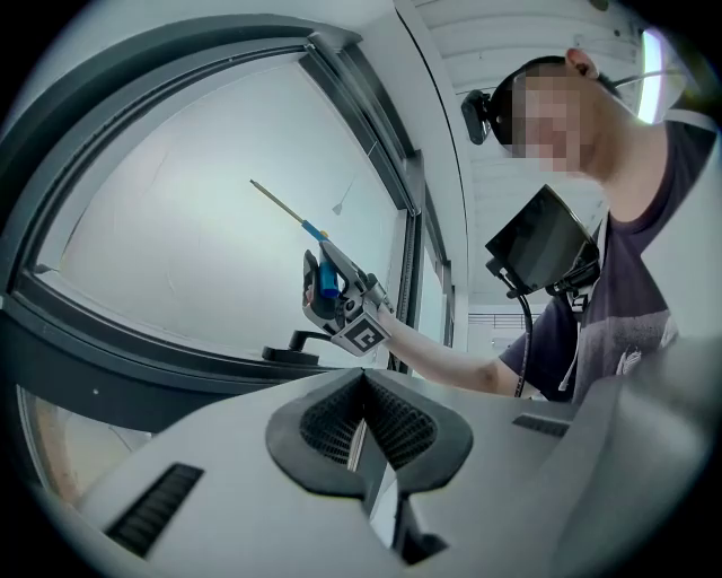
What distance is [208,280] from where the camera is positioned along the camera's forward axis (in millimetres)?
195

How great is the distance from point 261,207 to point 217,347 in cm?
24.6

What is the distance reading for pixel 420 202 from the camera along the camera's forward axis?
0.861m

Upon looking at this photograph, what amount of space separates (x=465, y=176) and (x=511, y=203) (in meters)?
0.724

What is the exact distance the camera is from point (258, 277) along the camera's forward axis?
26.5 cm

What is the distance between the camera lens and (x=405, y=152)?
1112 mm

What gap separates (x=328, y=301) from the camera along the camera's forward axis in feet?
0.833

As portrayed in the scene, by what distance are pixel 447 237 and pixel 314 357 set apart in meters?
2.195

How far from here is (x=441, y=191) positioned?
4.698 ft

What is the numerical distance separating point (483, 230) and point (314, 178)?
2281mm

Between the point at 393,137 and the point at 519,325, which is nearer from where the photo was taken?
the point at 393,137

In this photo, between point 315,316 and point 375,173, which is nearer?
point 315,316

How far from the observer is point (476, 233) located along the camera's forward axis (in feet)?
6.338

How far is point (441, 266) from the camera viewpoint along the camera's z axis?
2.405 meters

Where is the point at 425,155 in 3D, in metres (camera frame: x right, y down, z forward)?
(0.518, -1.078, 1.135)

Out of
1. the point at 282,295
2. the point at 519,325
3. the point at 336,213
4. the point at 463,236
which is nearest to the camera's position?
the point at 282,295

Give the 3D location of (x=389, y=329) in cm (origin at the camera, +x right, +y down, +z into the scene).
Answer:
(4.6, 6.9, 27.7)

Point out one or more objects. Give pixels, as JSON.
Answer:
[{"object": "window handle", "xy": [292, 346]}]
